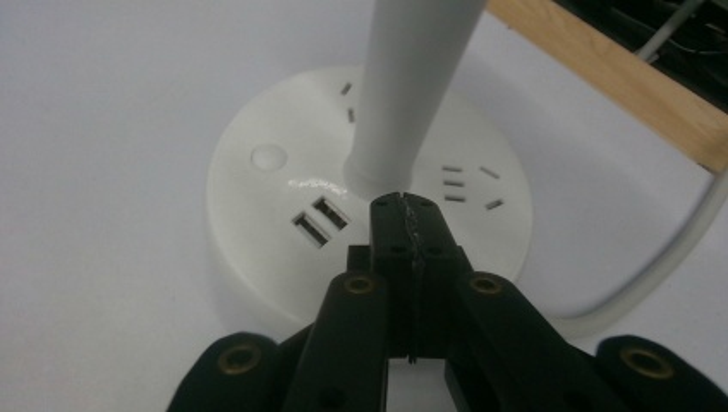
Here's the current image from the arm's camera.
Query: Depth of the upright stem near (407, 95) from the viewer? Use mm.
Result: The upright stem near (407, 95) sits about 89 mm away.
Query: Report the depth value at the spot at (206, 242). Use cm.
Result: I'd estimate 14.1 cm.
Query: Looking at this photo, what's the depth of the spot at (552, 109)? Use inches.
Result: Around 8.1 in.
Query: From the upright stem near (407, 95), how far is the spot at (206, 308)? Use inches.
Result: Just about 3.9 in.
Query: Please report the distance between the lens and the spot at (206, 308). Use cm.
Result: I'd say 12.9 cm.
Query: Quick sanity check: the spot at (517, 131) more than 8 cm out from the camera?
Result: yes
